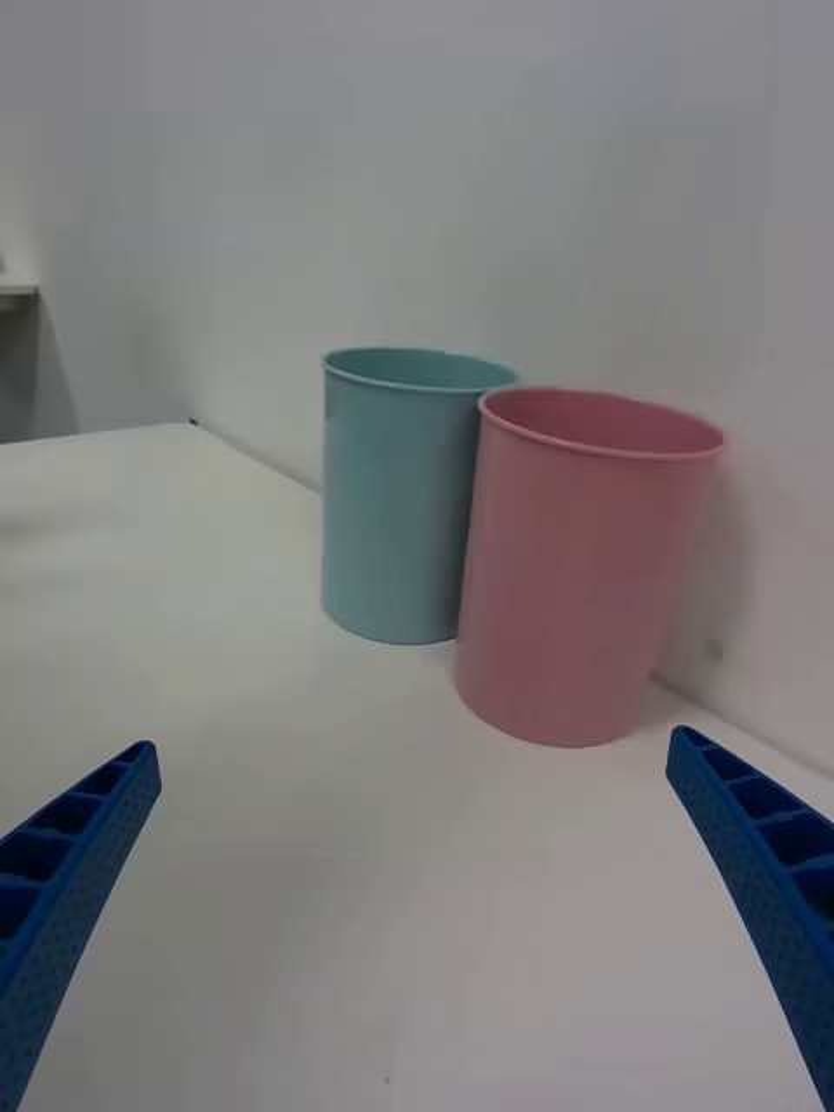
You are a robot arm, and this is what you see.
Operator: To keep a napkin apart from the pink bin at (581, 539), which side of the photo, left or right, should it be placed on?
Robot: left
Operator: For the quickest grab of the pink bin at (581, 539), should the gripper parked at the left or right edge of the picture be used?
Robot: right
